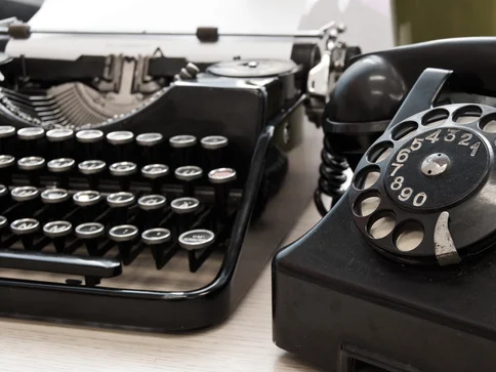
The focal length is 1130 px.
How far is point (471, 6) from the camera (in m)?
0.648
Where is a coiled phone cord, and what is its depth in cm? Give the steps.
Position in the image: (330, 177)
Endpoints: (324, 215), (326, 136)
Span in the image = sqrt((326 - 324)^2 + (215 - 136)^2) = 79 px
Real span: about 4.3 cm
Depth = focal length * real span / span in the image = 1130 * 4.3 / 79 = 61.5 cm
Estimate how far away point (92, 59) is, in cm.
66.7
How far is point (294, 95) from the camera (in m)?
0.626
